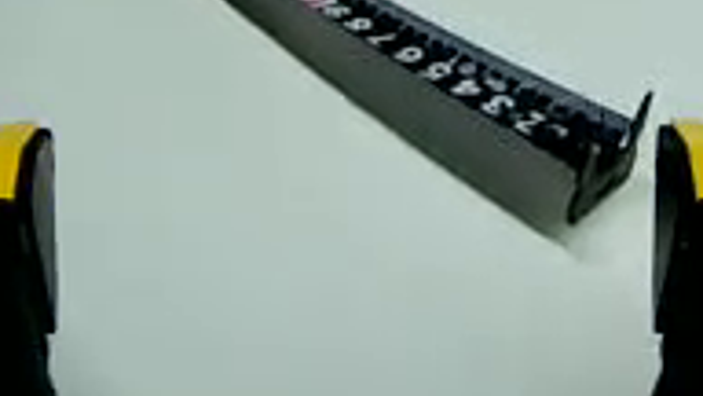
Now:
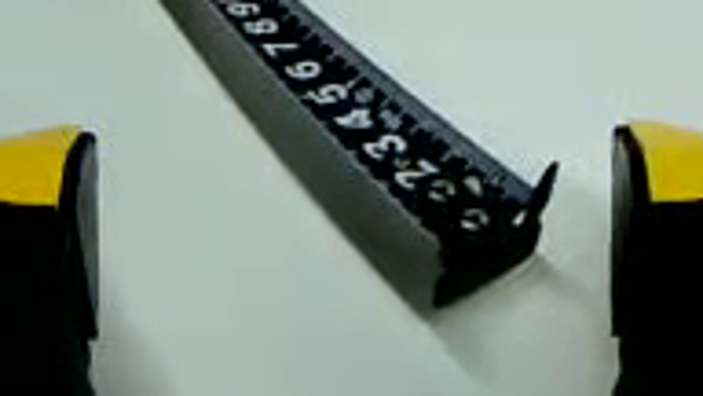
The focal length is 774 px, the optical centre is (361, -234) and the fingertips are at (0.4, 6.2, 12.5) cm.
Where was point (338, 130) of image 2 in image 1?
[455, 97]
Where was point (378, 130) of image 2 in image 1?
[488, 93]
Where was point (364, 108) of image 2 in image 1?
[470, 78]
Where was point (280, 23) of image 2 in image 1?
[373, 20]
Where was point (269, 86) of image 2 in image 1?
[378, 73]
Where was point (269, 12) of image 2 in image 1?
[360, 12]
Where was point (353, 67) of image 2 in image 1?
[451, 47]
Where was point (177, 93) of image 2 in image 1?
[280, 90]
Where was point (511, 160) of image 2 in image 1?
[608, 101]
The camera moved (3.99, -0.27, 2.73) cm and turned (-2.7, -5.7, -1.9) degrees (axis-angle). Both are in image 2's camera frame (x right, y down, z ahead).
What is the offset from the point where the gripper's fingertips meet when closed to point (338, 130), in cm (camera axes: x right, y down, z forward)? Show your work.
Same point in image 1: (455, 97)
Lens distortion: noticeable, but triangulation still works here
Without the rotation = (455, 97) rotated by (2.7, 5.7, 1.9) degrees = (521, 64)
Parallax in x = 521 - 338 = 183 px
Pixels from centre = 521 - 361 = 160 px
Depth = (focal length · move right - pixels from centre · move ahead) / parallax = (774 · 3.99 - 160 · 2.73) / 183 = (3088.26 - 436.8) / 183 = 2651.46 / 183 = 14.5 cm
Right of the camera ≈ -0.5 cm
Down from the camera ≈ 7.4 cm
From the fingertips = (right, down, depth) - fingertips = (-0.5, 7.4, 14.5) - (0.4, 6.2, 12.5) = (-0.9, 1.2, 2.0) cm
Between the fingers? no
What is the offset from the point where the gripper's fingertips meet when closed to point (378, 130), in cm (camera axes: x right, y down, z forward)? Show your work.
Same point in image 1: (488, 93)
Lens distortion: noticeable, but triangulation still works here
Without the rotation = (488, 93) rotated by (2.7, 5.7, 1.9) degrees = (555, 62)
Parallax in x = 555 - 378 = 177 px
Pixels from centre = 555 - 361 = 194 px
Depth = (focal length · move right - pixels from centre · move ahead) / parallax = (774 · 3.99 - 194 · 2.73) / 177 = (3088.26 - 529.62) / 177 = 2558.64 / 177 = 14.5 cm
Right of the camera ≈ 0.4 cm
Down from the camera ≈ 7.4 cm
From the fingertips = (right, down, depth) - fingertips = (0.4, 7.4, 14.5) - (0.4, 6.2, 12.5) = (0.0, 1.2, 2.0) cm
Between the fingers? no
